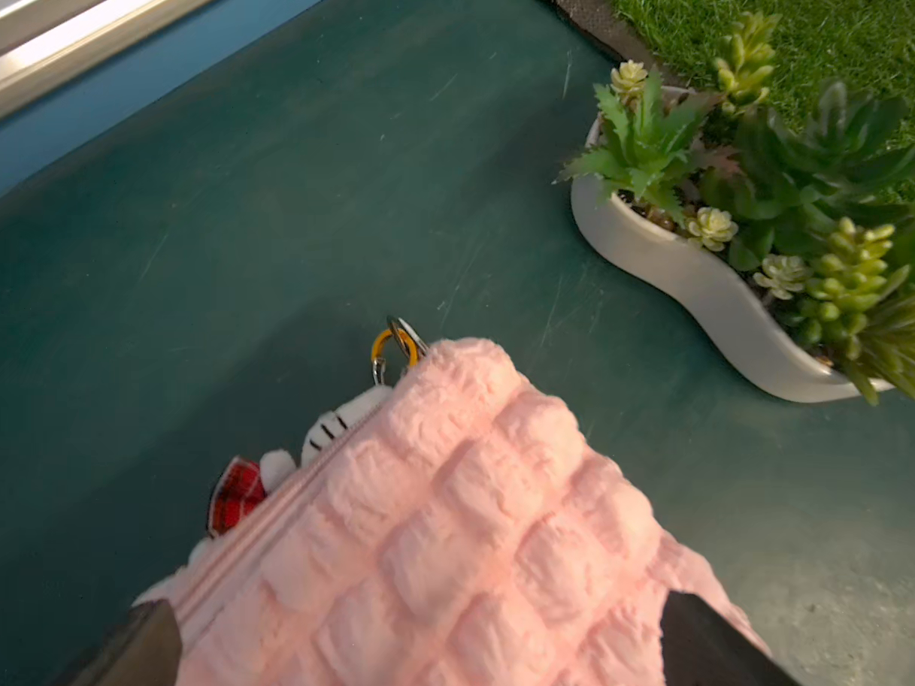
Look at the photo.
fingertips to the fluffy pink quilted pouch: 4 centimetres.
